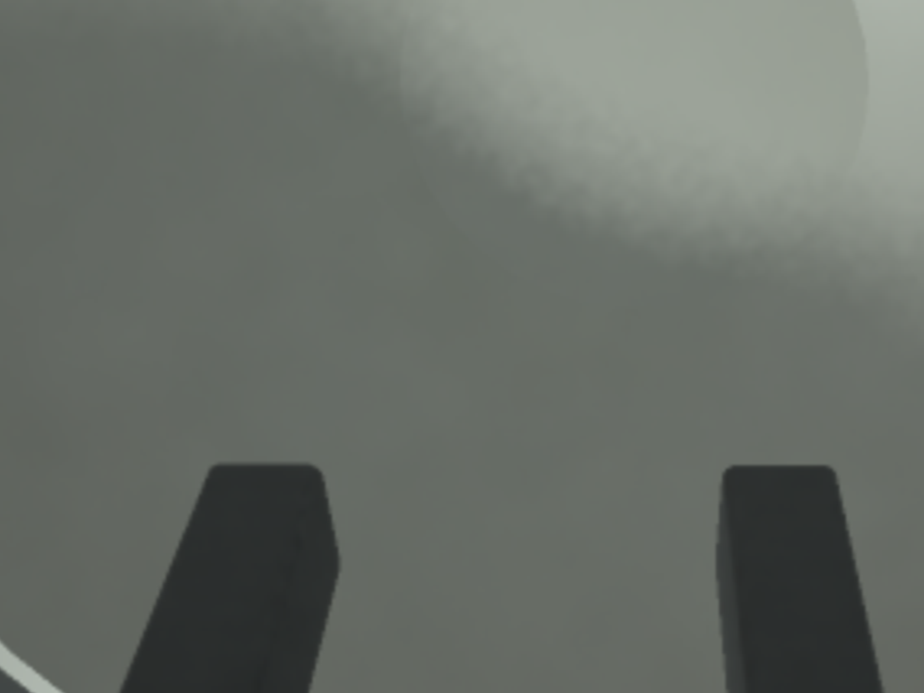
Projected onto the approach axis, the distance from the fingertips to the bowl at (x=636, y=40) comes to 99 mm.
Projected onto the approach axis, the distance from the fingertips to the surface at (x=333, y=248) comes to 89 mm.
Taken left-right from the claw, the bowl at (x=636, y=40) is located 10 mm to the right.
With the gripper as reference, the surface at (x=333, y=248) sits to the left.
